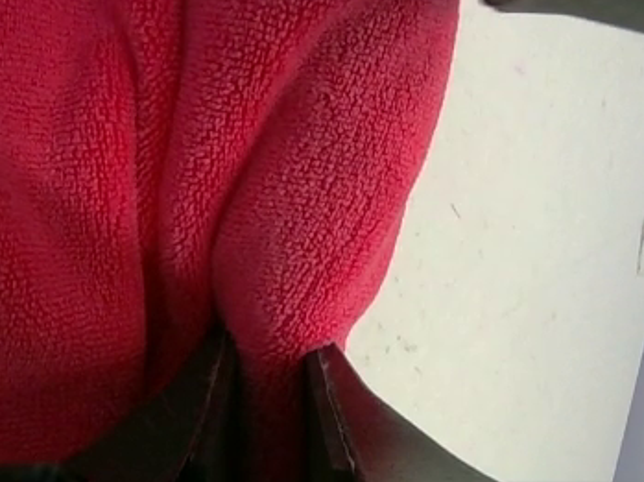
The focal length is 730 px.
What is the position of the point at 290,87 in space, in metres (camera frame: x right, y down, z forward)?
(-0.006, -0.027, 0.131)

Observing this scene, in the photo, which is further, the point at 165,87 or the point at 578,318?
the point at 578,318

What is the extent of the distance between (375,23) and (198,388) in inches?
2.78

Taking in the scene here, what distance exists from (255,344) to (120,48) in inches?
2.39

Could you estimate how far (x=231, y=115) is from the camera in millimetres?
131

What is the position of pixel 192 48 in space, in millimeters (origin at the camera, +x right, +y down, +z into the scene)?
(-24, -35, 133)

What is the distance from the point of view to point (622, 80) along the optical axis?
0.477 m

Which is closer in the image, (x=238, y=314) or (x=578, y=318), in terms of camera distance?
(x=238, y=314)

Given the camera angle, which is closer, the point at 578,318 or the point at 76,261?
the point at 76,261

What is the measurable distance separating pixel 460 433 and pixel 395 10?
0.230m

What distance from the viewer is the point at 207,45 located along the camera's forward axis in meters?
0.131

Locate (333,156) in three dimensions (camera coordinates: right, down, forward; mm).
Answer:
(2, -15, 130)

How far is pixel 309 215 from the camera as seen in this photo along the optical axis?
130 mm

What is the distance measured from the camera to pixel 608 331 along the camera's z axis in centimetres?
51.7

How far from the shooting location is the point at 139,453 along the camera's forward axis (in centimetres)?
8.3

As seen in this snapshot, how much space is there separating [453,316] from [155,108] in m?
0.191

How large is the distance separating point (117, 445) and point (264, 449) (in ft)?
0.171

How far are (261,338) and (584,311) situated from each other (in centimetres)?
37.1

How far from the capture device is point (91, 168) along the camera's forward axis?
133 mm

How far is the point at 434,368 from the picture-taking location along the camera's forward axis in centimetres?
28.9

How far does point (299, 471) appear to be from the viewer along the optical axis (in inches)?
5.31
